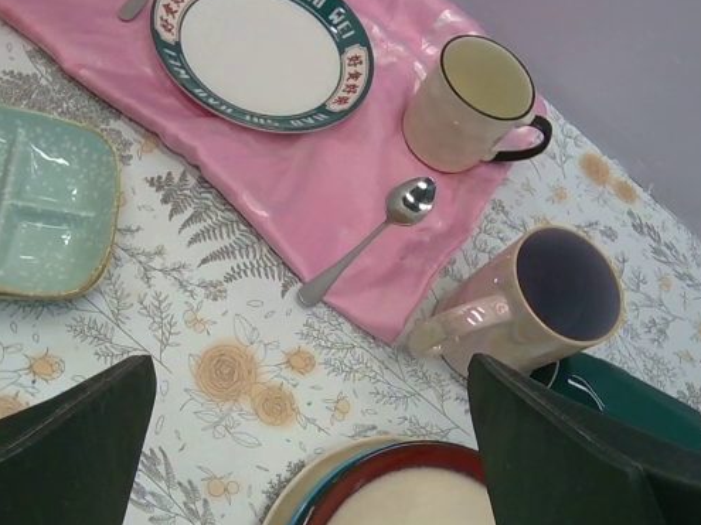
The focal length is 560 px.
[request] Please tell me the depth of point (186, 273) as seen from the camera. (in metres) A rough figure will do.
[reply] Around 0.40m.
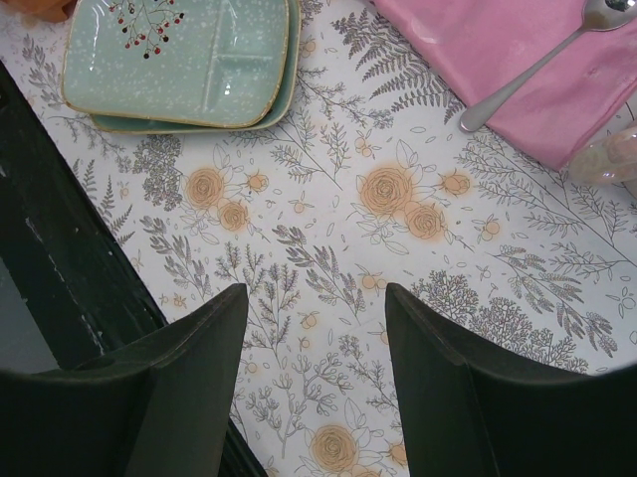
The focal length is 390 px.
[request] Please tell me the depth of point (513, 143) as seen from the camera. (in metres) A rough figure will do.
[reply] Around 0.30m.
